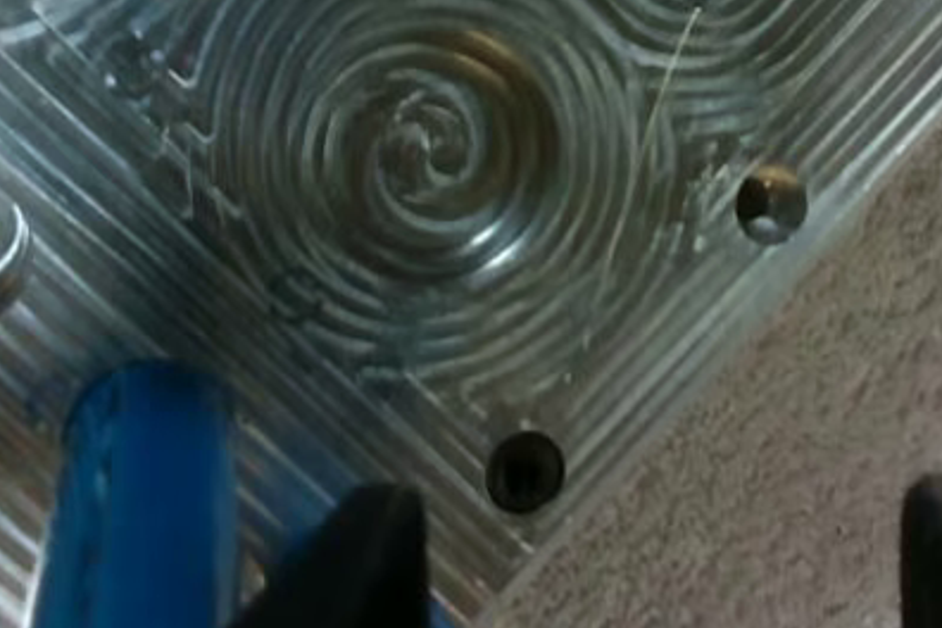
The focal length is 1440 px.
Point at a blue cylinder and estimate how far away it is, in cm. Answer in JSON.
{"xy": [136, 567], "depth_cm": 12.6}
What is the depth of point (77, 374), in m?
0.16
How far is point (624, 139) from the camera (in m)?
0.18
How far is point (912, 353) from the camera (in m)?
0.27
